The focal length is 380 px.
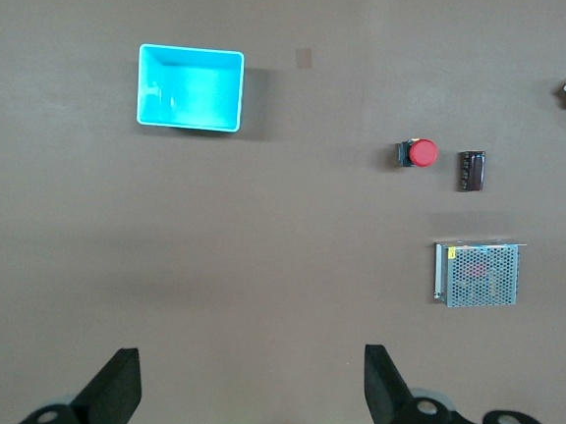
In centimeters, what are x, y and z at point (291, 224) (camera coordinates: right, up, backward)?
(1.3, -2.0, -61.8)

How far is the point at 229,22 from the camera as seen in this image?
1.885 ft

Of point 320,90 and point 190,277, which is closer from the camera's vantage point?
point 320,90

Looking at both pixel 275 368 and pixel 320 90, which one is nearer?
pixel 320 90

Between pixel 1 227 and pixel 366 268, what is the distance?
23.81 inches

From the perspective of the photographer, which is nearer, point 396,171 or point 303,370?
point 396,171

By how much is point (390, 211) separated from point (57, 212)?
54.2cm

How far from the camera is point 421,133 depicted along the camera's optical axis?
0.600 m

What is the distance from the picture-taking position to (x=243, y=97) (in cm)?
59.0

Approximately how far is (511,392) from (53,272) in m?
0.810

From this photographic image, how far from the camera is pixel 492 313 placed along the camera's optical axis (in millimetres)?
641

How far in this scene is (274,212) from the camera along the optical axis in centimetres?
61.5

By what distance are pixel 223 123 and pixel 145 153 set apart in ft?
0.437

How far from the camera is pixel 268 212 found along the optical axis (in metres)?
0.615

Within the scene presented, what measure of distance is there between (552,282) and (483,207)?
0.579ft

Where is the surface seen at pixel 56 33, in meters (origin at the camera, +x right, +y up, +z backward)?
(-0.348, 0.274, -0.575)

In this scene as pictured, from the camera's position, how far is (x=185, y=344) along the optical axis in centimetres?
64.6

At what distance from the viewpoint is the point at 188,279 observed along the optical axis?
630 mm

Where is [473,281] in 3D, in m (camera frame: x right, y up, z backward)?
(0.299, -0.109, -0.599)

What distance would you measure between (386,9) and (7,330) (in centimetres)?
81.3

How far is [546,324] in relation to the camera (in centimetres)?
64.4
